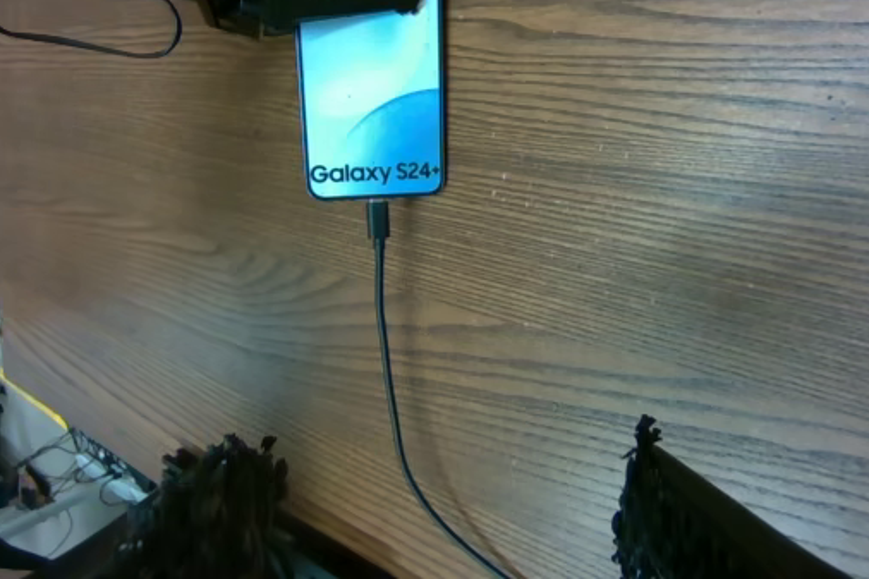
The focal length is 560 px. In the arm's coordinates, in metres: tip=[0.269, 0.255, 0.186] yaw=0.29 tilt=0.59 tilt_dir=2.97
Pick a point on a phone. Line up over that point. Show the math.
Phone: pixel (371, 62)
Spot straight below the gripper: (670, 281)
Error right in the image ≈ -0.151 m
Error up in the image ≈ 0.106 m
Image right, in the arm's axes = (cos(yaw), sin(yaw)) = (cos(0.29), sin(0.29)) = (0.958, 0.286)
Image up, in the arm's axes = (-sin(yaw), cos(yaw)) = (-0.286, 0.958)
Move = error right × image right + error up × image up = -0.151 × (0.958, 0.286) + 0.106 × (-0.286, 0.958) = (-0.175, 0.058) m
New position = tip + move = (0.269, 0.255) + (-0.175, 0.058) = (0.094, 0.313) m
Length of the move = √((-0.175)² + 0.058²) = 0.184 m
Already lined up (within 0.02 m)? 0.184 ≥ 0.02, so no
